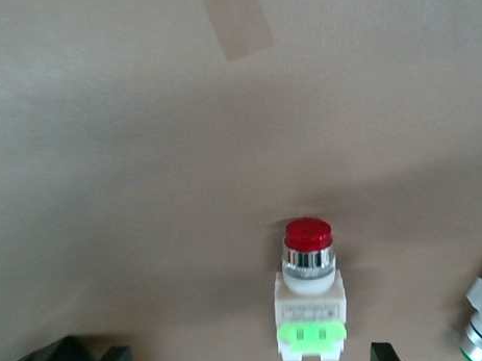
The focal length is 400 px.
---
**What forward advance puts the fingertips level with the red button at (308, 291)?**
4cm.

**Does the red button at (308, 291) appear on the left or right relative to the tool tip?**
Right.

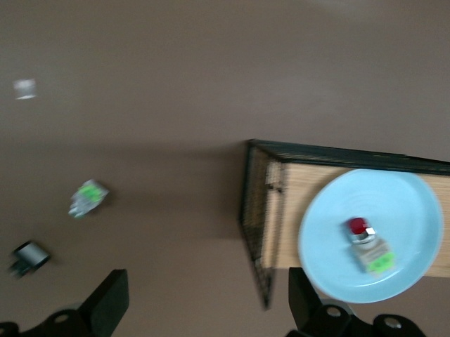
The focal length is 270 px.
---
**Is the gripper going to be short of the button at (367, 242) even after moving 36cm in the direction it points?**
No.

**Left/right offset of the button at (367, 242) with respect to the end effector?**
Right by 19cm.

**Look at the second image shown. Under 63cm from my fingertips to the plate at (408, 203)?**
Yes.

